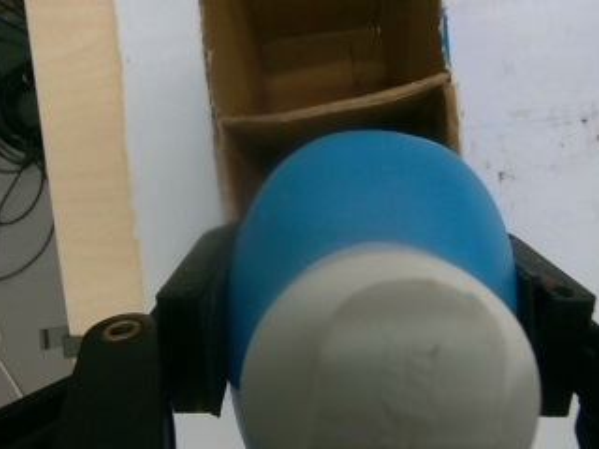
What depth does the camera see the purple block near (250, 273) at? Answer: I can't see the purple block here.
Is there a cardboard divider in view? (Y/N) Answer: Y
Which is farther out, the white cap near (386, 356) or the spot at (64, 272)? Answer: The spot at (64, 272)
